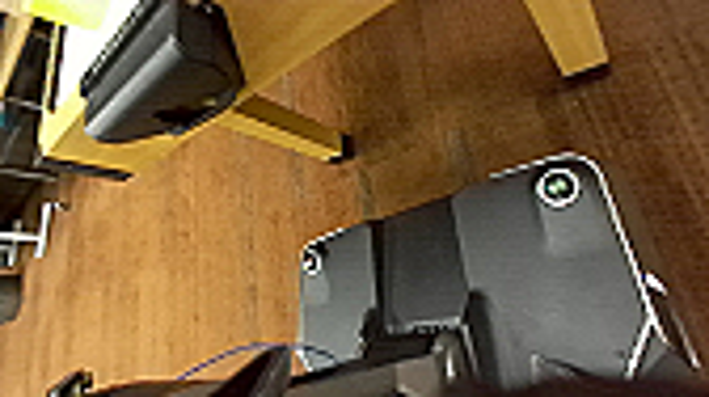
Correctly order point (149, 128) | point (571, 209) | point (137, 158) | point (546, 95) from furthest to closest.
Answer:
point (546, 95), point (137, 158), point (571, 209), point (149, 128)

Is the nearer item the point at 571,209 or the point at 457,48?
the point at 571,209

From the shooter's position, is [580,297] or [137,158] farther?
[137,158]

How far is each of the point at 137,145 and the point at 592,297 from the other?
678 mm

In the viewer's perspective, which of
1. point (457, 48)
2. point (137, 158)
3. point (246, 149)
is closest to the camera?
point (137, 158)

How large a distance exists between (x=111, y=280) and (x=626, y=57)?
3.011 metres

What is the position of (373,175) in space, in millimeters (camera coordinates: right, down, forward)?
(61, -71, 1166)

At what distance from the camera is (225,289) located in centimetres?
165.1

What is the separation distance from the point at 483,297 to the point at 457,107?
1.899ft

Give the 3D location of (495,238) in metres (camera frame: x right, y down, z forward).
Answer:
(0.225, 0.064, 0.604)

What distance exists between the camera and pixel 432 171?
103.0 centimetres

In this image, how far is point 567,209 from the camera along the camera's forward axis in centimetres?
54.4

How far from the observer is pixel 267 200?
1.520 metres

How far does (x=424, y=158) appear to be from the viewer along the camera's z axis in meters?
1.054

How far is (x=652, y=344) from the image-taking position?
17.73 inches

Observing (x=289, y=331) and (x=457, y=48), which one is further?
(x=289, y=331)

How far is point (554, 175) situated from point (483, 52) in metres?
0.543

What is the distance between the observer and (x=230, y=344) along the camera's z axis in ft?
5.109

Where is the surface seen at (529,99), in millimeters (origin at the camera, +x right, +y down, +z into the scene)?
(410, -232, 889)

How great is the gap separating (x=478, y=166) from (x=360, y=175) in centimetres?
38.4

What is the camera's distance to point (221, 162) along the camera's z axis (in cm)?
181.6

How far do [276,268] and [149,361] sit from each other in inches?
46.78

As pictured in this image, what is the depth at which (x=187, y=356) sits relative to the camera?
1792 mm
